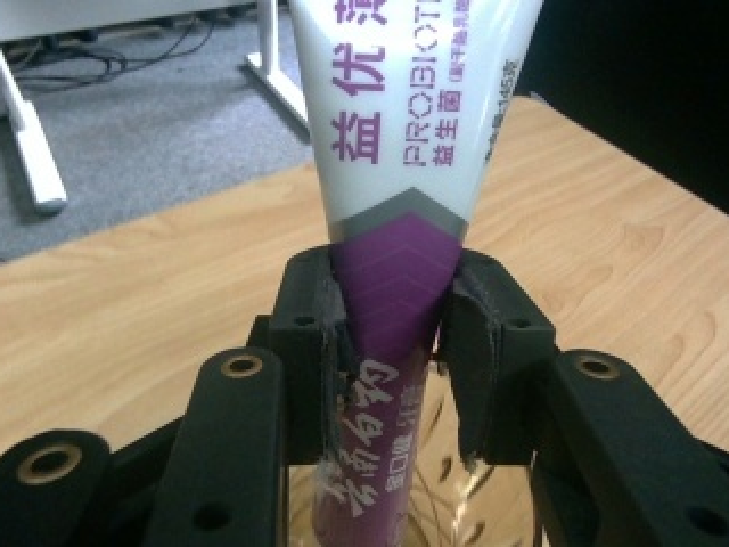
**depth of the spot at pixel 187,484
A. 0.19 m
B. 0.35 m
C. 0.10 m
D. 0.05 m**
D. 0.05 m

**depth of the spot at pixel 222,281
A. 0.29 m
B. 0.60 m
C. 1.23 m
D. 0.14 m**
A. 0.29 m

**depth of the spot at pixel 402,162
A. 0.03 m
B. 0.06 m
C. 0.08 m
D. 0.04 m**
C. 0.08 m

